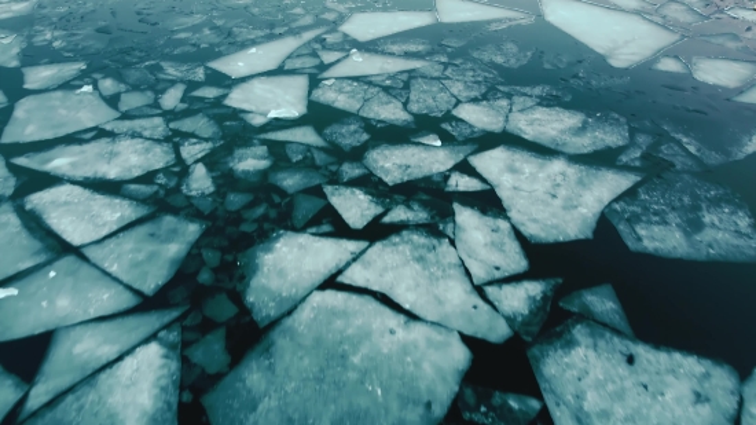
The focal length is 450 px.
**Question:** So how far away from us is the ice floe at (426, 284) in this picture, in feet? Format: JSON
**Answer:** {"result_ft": 13.9}

